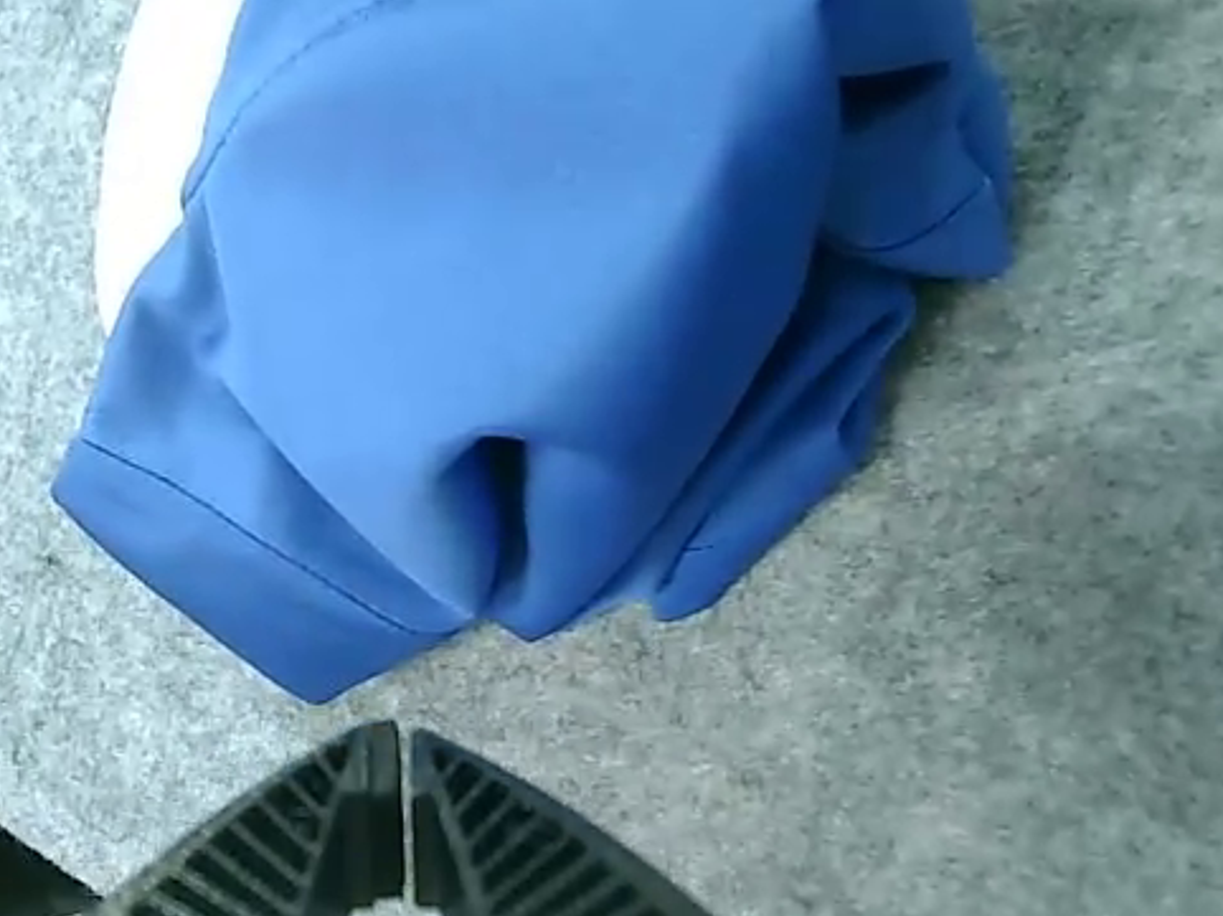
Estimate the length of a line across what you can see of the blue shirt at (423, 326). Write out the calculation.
True size ≈ 15.2 cm
Opposite edges: (105, 326), (907, 326)
Size in pixels = 907 − 105 = 802 px
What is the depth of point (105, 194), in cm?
23.2
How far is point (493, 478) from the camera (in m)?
0.185
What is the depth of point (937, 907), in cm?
21.7
